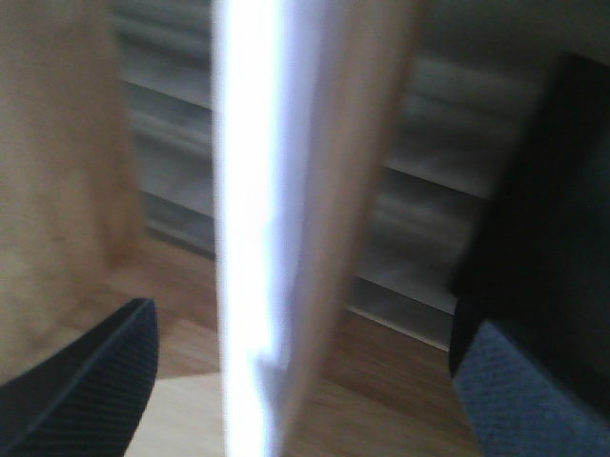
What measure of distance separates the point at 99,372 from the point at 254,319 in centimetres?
4.2

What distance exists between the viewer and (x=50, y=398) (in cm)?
7.6

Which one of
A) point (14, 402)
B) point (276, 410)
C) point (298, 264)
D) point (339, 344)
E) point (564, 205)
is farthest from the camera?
point (339, 344)

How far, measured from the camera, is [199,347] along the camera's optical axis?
0.59 metres

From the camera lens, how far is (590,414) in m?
0.07

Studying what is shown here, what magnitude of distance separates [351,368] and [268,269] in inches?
20.67

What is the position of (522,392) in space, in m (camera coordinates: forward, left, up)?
(0.090, -0.041, -0.034)

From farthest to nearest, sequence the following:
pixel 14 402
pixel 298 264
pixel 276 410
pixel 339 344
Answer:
pixel 339 344 > pixel 276 410 > pixel 298 264 > pixel 14 402

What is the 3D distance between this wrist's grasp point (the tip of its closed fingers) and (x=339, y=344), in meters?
0.52

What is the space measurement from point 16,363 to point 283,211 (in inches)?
21.62

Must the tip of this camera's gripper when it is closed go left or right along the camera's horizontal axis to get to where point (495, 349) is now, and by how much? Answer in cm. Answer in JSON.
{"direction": "right", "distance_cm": 4.0}

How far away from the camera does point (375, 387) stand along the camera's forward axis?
23.05 inches

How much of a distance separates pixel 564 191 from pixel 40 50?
498 millimetres

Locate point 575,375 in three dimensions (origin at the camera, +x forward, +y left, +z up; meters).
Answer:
(0.082, -0.046, -0.028)

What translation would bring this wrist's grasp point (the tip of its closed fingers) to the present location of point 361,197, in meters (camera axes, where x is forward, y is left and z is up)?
(0.058, -0.022, 0.036)

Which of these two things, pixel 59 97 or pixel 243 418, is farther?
pixel 59 97

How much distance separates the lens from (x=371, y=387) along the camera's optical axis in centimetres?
58.5

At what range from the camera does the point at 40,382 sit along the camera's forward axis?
0.08 metres

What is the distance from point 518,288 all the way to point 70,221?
0.50 m

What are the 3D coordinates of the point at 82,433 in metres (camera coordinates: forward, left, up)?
(0.085, 0.039, -0.039)

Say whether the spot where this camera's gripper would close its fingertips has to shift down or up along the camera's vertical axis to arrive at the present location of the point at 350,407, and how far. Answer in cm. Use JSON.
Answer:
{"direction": "down", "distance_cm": 20.0}

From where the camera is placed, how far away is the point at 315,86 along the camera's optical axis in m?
0.08

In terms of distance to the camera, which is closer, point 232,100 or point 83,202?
point 232,100

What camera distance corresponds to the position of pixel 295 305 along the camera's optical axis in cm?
12.9

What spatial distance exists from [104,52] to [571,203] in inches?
19.35

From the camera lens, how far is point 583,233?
449mm

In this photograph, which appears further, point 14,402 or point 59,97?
point 59,97
